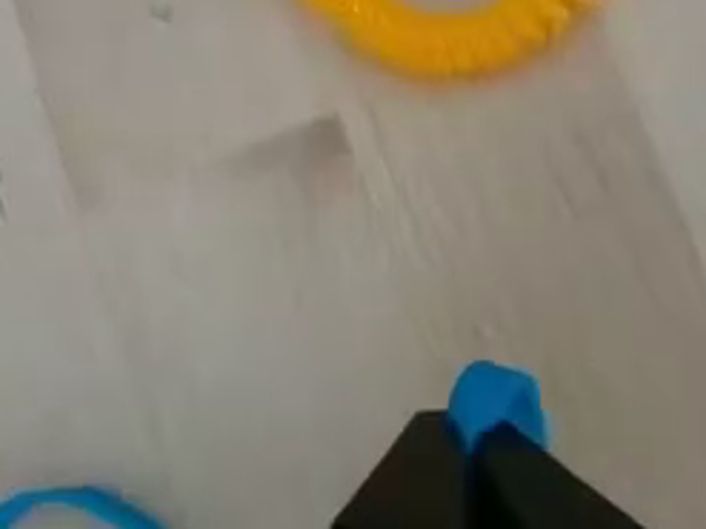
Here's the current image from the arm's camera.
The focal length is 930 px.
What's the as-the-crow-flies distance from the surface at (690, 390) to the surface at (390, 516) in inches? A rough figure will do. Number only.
3

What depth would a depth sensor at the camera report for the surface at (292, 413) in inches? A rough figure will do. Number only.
6

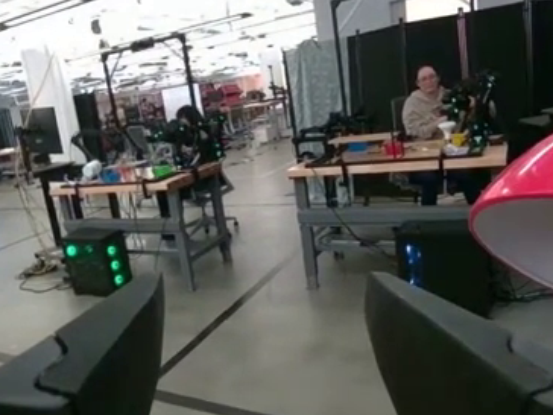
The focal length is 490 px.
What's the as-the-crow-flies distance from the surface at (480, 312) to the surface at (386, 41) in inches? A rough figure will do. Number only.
86

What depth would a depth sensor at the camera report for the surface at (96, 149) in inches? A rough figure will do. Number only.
158

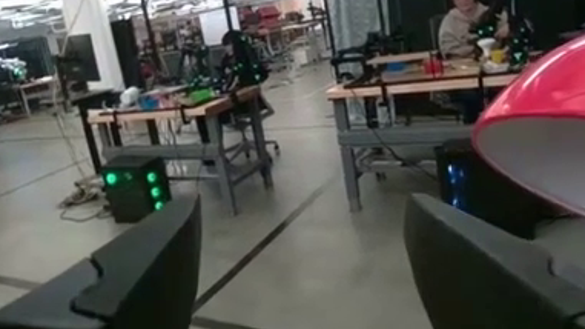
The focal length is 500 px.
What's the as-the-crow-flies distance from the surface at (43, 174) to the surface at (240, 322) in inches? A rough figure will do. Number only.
145

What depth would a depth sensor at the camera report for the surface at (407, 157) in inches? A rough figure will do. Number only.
137

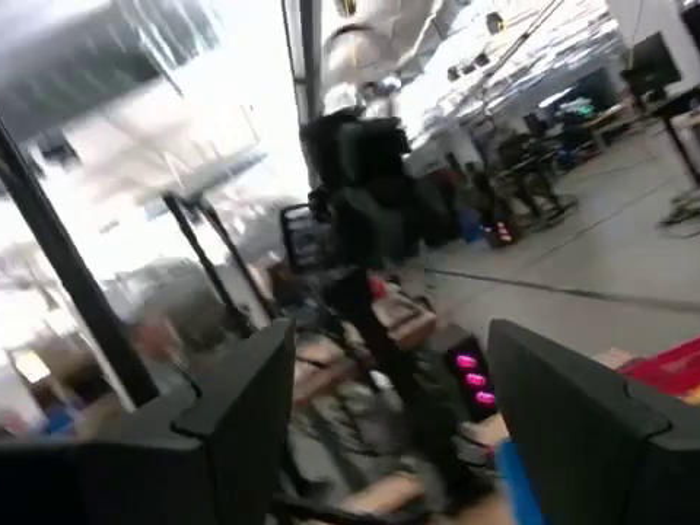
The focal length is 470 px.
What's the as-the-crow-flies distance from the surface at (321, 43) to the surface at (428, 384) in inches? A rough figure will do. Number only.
90

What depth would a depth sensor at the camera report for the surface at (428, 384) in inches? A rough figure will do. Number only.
30

